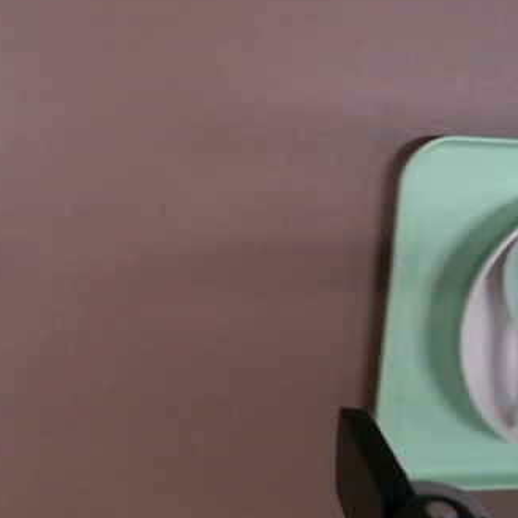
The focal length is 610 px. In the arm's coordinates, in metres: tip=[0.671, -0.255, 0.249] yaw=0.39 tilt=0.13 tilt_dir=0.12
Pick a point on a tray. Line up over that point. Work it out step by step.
Tray: at (466, 188)
Going straight down, the gripper lands at: (134, 258)
Error right in the picture ≈ 0.234 m
Error up in the picture ≈ 0.041 m
Picture right, in the arm's axes = (cos(yaw), sin(yaw)) = (cos(0.39), sin(0.39)) = (0.925, 0.380)
Picture up, in the arm's axes = (-sin(yaw), cos(yaw)) = (-0.380, 0.925)
Move = error right × picture right + error up × picture up = 0.234 × (0.925, 0.380) + 0.041 × (-0.380, 0.925) = (0.201, 0.127) m
Target = tip + move = (0.671, -0.255) + (0.201, 0.127) = (0.872, -0.128) m
Distance to move = √(0.201² + 0.127²) = 0.238 m
Lined up already (within 0.02 m)? 0.238 ≥ 0.02, so no
